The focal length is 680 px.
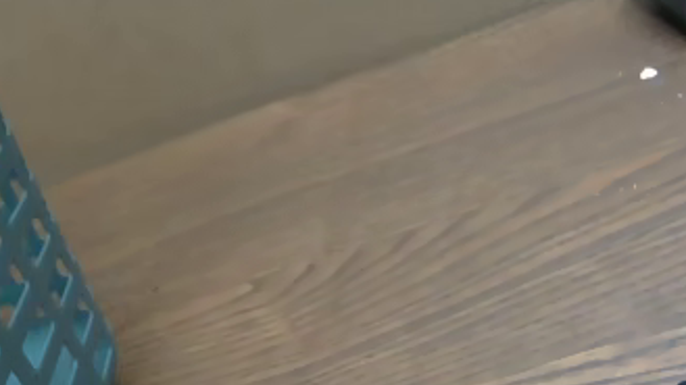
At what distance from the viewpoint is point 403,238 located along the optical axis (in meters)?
0.40

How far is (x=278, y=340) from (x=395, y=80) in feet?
0.95

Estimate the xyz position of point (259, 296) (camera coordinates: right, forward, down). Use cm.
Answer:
(-5.0, 39.9, 6.1)

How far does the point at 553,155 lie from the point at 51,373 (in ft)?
1.00

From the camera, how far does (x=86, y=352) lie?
299 millimetres

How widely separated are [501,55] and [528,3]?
0.08m

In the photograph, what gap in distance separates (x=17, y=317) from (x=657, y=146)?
34.1cm

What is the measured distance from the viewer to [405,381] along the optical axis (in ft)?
1.02

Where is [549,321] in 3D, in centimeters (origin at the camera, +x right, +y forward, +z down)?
(9.3, 31.5, 5.9)

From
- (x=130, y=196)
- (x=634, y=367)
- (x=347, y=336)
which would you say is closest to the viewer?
(x=634, y=367)

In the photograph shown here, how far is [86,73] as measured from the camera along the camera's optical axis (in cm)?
61.5

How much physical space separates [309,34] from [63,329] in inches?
15.55

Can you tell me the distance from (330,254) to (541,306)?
13.3 cm

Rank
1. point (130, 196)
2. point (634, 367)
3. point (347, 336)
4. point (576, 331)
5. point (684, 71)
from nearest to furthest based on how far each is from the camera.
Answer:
1. point (634, 367)
2. point (576, 331)
3. point (347, 336)
4. point (684, 71)
5. point (130, 196)

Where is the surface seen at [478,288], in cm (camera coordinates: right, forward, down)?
(6.7, 34.7, 4.8)

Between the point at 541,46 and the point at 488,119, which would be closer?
the point at 488,119

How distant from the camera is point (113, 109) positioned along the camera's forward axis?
634mm

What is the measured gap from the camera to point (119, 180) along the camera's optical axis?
1.991 feet

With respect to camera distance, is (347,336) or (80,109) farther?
(80,109)

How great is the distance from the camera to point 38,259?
0.28 meters

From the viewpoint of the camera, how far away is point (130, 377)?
1.233 ft

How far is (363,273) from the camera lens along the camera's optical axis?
385 millimetres
